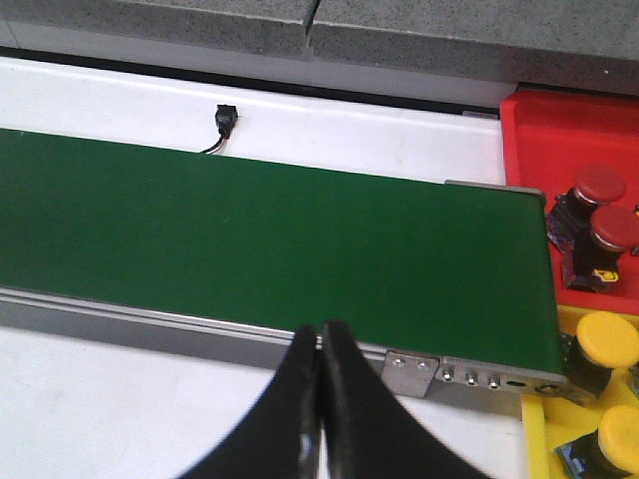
1. Who's closer to the camera, pixel [194, 63] or pixel [206, 237]?
Pixel [206, 237].
2. I need to know which is nearer the camera, pixel [419, 327] or the white table at pixel [330, 126].
Pixel [419, 327].
3. Looking at this photo, would you say pixel [433, 297] is nearer to the camera than pixel [263, 440]? Yes or no?
No.
